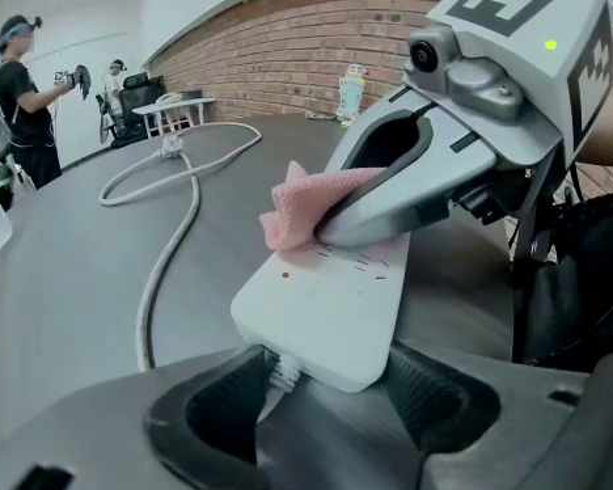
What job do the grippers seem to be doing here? They seem to be wiping a power strip with a pink cloth.
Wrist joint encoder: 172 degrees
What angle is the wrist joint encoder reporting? 172 degrees
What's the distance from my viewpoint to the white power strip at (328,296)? Around 10.3cm
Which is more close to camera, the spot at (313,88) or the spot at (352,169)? The spot at (352,169)
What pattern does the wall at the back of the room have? Reddish-brown brickwork
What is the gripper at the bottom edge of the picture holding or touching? Its jaws are around the cable end of a white power strip.
